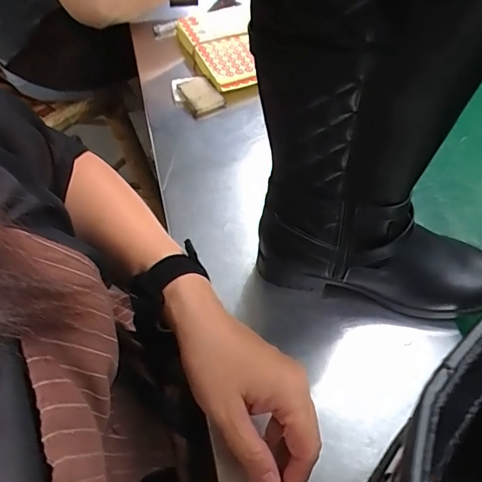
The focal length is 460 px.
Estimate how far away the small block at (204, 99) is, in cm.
61.7
